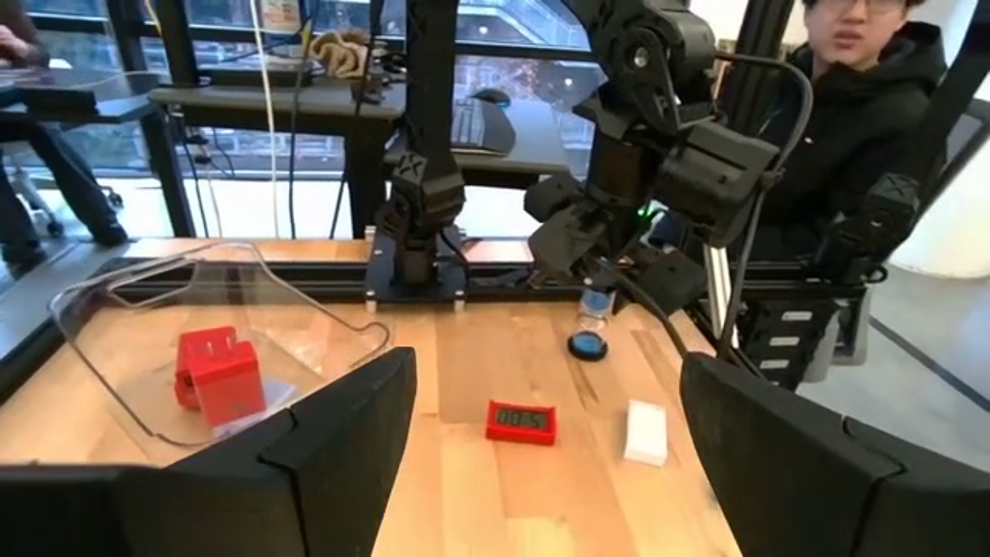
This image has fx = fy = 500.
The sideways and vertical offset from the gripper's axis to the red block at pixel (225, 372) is 22.5 cm to the left and 14.2 cm down.
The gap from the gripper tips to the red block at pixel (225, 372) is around 36.1 cm.
